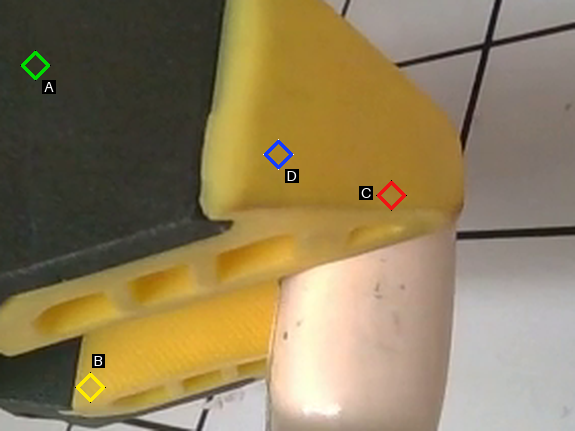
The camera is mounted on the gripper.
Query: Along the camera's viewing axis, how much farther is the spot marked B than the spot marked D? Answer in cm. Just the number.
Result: 5.0
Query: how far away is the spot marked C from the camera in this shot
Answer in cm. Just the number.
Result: 9.4
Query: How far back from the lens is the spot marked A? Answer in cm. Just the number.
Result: 8.8
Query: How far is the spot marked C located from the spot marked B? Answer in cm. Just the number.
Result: 7.0
